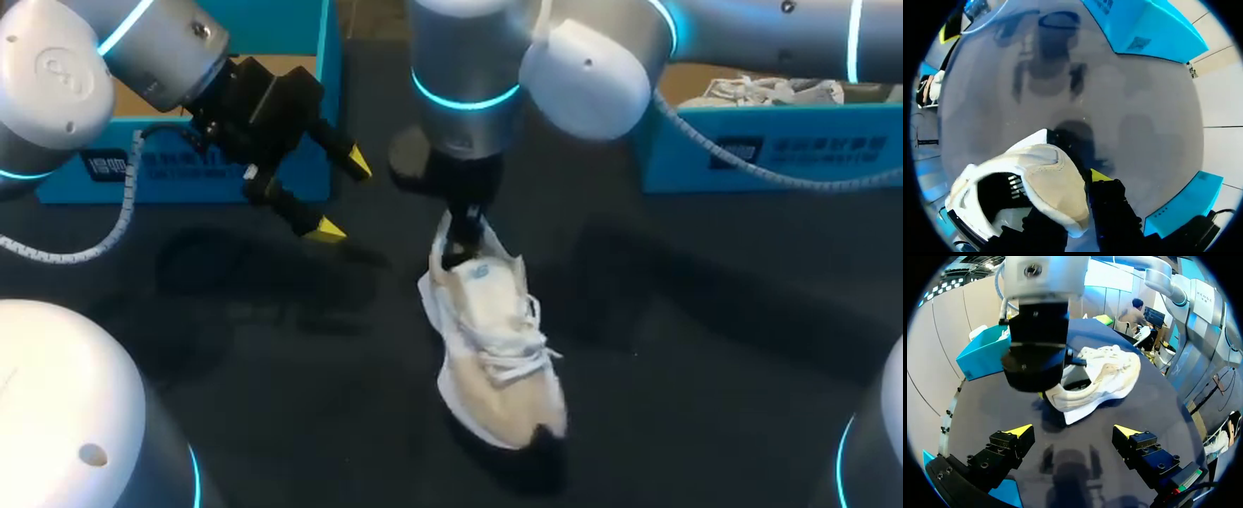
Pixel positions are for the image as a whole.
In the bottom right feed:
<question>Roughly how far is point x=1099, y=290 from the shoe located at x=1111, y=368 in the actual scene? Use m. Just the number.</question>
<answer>2.214</answer>
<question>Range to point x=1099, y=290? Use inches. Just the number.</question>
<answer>59.7</answer>
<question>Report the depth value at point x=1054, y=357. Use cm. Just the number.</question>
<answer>10.3</answer>
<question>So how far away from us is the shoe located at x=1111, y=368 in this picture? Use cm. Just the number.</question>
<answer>23.2</answer>
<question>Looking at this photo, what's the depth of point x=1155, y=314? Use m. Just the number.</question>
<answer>1.506</answer>
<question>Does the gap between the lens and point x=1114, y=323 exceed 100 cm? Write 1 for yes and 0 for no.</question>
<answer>1</answer>
